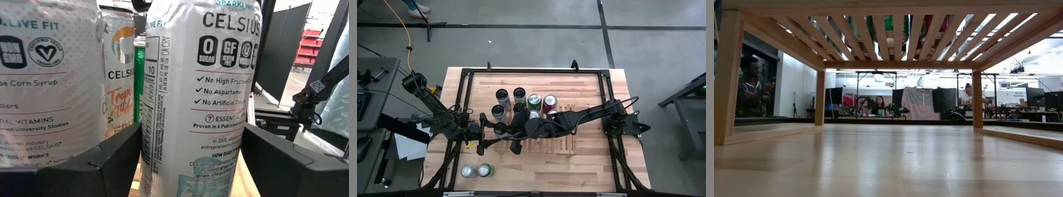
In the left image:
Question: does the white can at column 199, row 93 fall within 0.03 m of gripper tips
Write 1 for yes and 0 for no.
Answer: 0

